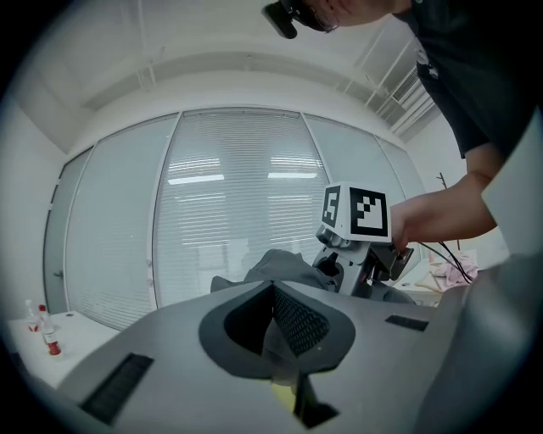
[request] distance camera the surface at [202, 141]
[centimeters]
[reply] 74.2 cm
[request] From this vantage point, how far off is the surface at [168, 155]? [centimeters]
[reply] 66.3 cm
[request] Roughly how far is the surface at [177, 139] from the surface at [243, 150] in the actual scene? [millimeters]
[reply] 511 mm
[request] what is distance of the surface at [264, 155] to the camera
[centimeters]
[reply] 79.1 cm
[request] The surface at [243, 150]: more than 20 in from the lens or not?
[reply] yes
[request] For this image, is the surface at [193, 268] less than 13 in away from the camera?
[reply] no
